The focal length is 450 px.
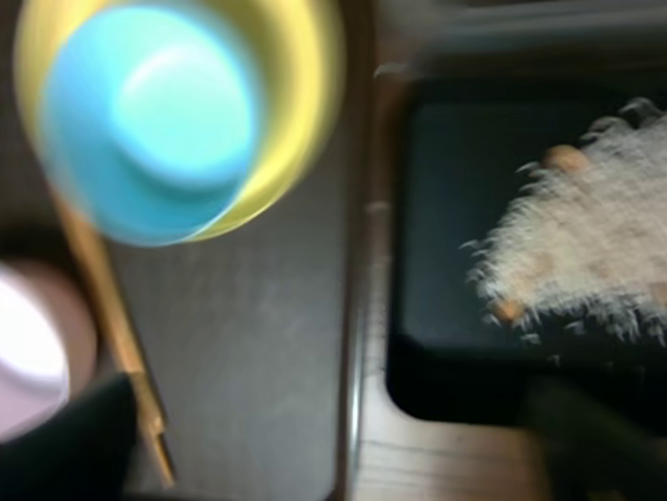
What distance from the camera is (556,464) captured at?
0.082 metres

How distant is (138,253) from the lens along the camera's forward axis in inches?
11.92

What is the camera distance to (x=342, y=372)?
0.985 ft

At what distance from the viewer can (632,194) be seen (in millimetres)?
251

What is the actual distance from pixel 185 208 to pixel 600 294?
0.254m

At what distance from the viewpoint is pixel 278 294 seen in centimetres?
29.5

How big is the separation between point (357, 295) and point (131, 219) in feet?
0.469

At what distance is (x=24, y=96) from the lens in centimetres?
28.9

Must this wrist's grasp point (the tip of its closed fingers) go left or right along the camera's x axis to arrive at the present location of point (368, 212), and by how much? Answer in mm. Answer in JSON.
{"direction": "right", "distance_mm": 22}

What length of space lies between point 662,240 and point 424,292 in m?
0.136

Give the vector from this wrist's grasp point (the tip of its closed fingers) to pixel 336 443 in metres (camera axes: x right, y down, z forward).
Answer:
(0.003, 0.099, 0.218)

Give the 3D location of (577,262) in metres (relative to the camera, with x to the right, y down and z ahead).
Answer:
(0.142, 0.007, 0.262)

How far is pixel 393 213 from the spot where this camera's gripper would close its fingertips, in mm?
190

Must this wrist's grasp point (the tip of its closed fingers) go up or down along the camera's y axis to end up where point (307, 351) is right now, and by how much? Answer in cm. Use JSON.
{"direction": "down", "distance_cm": 3.3}

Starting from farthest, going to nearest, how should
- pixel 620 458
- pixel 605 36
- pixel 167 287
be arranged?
pixel 167 287
pixel 605 36
pixel 620 458

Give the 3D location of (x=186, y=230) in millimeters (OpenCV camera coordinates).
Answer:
(-82, -11, 252)

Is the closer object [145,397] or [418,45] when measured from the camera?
[418,45]

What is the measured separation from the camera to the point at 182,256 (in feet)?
0.981

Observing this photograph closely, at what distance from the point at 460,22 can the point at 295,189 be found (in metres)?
0.130

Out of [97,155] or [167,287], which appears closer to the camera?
[97,155]

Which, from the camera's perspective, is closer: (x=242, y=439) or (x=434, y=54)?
(x=434, y=54)

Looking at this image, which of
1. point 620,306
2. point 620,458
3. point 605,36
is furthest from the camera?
point 620,306

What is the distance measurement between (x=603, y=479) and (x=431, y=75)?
0.228m

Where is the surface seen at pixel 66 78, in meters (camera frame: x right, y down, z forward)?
(-0.144, -0.092, 0.239)

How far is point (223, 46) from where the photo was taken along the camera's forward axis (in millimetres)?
261

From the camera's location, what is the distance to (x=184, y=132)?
0.909 feet

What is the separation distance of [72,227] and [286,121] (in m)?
0.165
